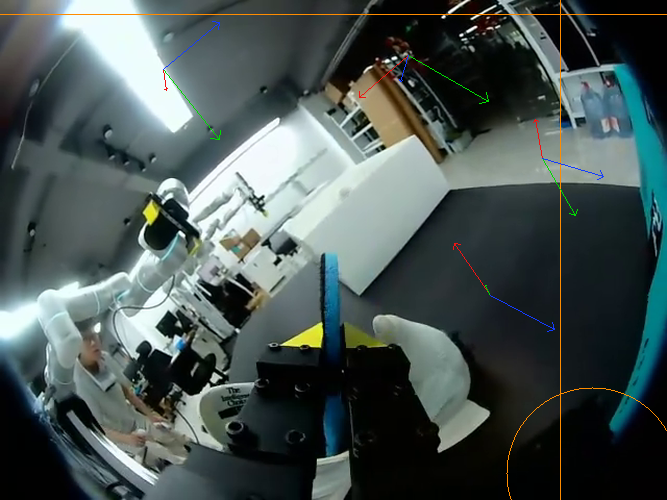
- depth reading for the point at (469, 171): 7 ft
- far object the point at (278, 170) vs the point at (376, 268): the point at (278, 170)
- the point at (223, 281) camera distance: 13 ft
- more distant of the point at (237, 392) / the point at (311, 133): the point at (311, 133)
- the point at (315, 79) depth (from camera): 13 ft
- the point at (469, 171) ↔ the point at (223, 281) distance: 15 ft
